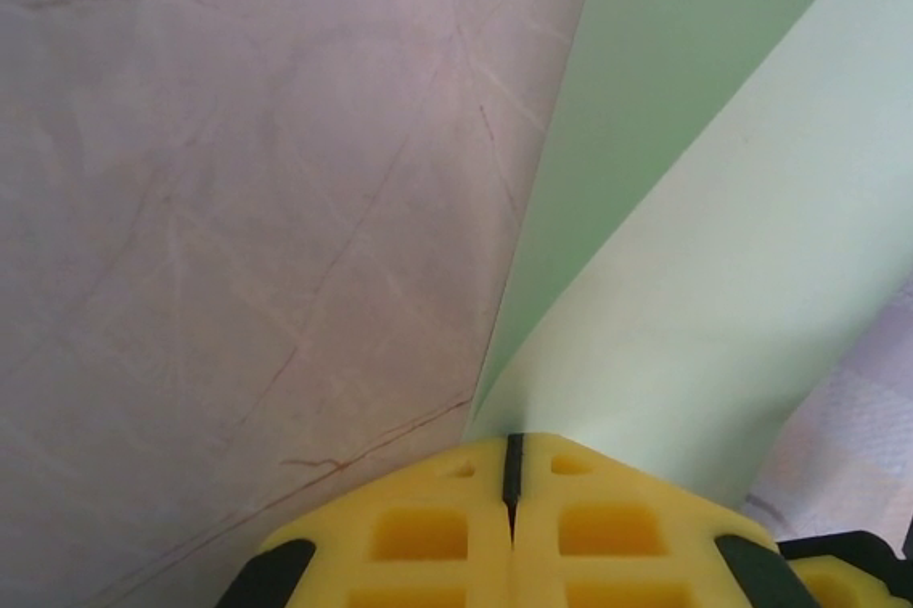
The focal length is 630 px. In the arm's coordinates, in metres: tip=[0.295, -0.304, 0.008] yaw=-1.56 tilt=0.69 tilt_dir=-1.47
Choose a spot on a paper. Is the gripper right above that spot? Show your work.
Paper: pixel (756, 211)
Going straight down, the gripper lands at: (506, 464)
Offset right in the picture ≈ 0.055 m
Offset up in the picture ≈ 0.027 m
Picture right, in the arm's axes = (cos(yaw), sin(yaw)) = (cos(-1.56), sin(-1.56)) = (0.011, -1.000)
Picture up, in the arm's axes = (-sin(yaw), cos(yaw)) = (1.000, 0.011)
Move = offset right × picture right + offset up × picture up = 0.055 × (0.011, -1.000) + 0.027 × (1.000, 0.011) = (0.028, -0.055) m
Target = tip + move = (0.295, -0.304) + (0.028, -0.055) = (0.323, -0.359) m
Length of the move = √(0.028² + (-0.055)²) = 0.062 m
Lined up (within 0.02 m)? 0.062 ≥ 0.02, so no
